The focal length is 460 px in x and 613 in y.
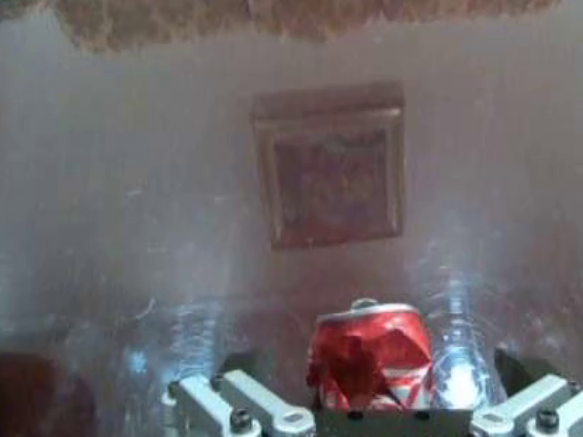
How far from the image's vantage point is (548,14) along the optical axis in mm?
560

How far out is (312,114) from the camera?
469 mm

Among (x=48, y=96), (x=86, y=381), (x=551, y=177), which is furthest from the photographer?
(x=48, y=96)

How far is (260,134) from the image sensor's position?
45.7 cm

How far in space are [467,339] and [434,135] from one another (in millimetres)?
189

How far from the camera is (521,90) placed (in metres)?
0.444

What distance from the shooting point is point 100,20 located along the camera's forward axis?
0.753m

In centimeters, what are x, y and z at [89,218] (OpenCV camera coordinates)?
(-16.5, 0.0, 40.4)

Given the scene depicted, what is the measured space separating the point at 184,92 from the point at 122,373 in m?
0.309

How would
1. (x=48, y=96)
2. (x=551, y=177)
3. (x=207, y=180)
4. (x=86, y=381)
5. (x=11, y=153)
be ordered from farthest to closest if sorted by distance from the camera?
(x=48, y=96) → (x=11, y=153) → (x=207, y=180) → (x=551, y=177) → (x=86, y=381)

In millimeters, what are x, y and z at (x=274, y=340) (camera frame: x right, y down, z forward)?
(-9, 56, 286)

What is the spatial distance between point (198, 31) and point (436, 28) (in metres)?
0.331

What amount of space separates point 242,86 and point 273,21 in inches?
6.46

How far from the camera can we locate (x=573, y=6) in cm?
56.8

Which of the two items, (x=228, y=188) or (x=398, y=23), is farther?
(x=398, y=23)

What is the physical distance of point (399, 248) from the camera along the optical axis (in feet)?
1.056

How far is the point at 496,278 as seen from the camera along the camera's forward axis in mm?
289

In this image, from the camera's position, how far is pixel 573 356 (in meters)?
0.243

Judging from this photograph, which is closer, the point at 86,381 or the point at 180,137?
the point at 86,381

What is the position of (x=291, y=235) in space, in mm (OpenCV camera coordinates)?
(1, 10, 350)

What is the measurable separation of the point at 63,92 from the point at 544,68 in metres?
0.562

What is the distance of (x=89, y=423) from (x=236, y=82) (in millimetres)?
345
